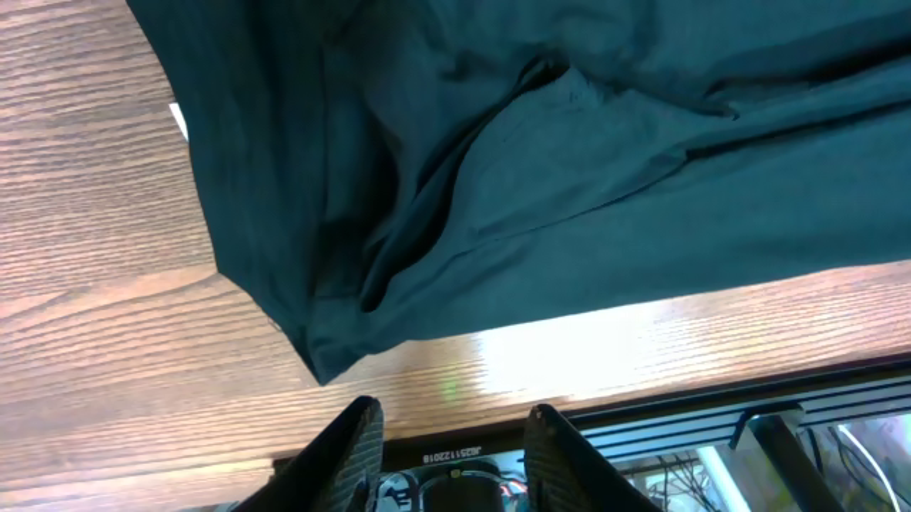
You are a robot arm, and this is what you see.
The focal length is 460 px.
For the fingers to line up with the black fabric at (x=486, y=164), the hand should shift 1.4 centimetres right.
Measured along the approach axis, the fingertips are short of the black fabric at (x=486, y=164) by 14.7 centimetres.
In the tool frame, the up-or-down offset from the tool line to the black fabric at (x=486, y=164) is 1.5 centimetres up.
